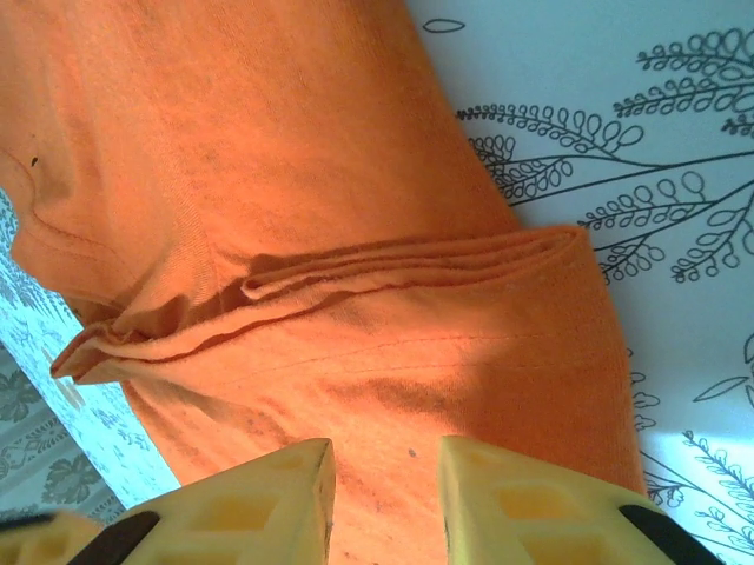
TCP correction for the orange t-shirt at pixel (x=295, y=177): left: 0.020 m and up: 0.050 m
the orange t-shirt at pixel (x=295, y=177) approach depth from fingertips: 0.032 m
